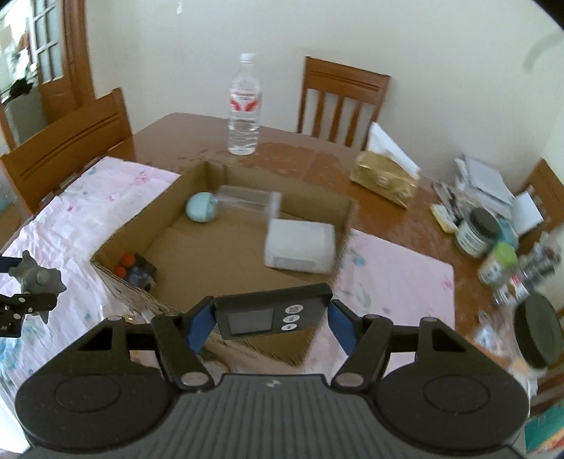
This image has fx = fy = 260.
Nearer to camera: the black digital timer at (273, 314), or the spot at pixel (189, 180)?
Answer:
the black digital timer at (273, 314)
Nearer to camera: the spot at pixel (471, 166), or the spot at pixel (357, 361)?
Answer:
the spot at pixel (357, 361)
Nearer to camera: the spot at pixel (323, 42), or the spot at pixel (85, 96)?
Answer:
the spot at pixel (323, 42)
